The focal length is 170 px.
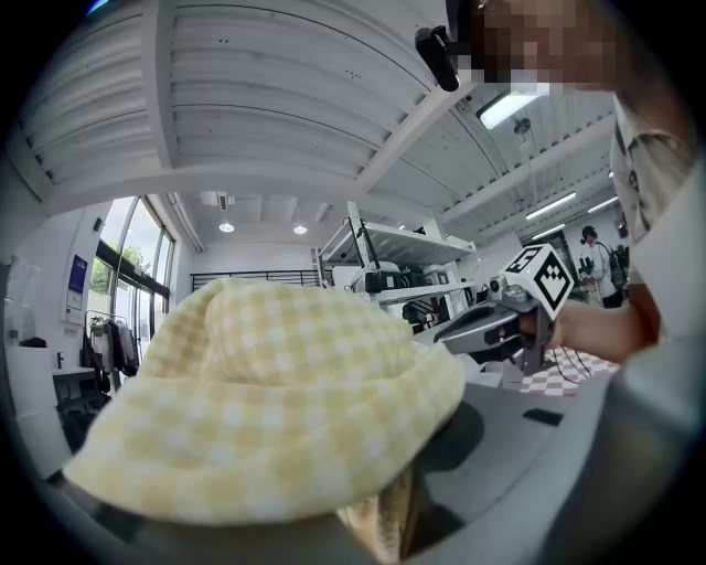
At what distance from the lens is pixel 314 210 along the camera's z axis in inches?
266.06

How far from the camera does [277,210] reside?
242.58 inches

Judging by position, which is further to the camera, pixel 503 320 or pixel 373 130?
pixel 373 130

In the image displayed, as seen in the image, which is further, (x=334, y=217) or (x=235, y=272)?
(x=334, y=217)

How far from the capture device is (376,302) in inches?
33.08

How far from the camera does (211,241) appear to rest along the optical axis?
558.2cm

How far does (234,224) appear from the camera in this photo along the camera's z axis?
594.8 cm

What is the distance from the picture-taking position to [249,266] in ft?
20.610

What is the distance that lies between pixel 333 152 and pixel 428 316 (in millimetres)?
3306

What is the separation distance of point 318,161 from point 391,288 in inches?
58.57

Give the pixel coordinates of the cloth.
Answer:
(265, 408)

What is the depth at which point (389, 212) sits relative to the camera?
7.187ft

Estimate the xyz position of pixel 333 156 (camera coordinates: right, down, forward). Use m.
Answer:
(-0.228, -1.318, 1.467)

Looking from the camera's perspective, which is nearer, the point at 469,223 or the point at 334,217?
the point at 469,223

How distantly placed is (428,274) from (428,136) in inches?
58.08

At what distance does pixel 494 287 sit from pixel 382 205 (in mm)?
2097

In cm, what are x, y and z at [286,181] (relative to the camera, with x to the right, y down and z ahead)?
(-65.6, -96.6, 136.4)

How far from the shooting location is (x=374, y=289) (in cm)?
81.0
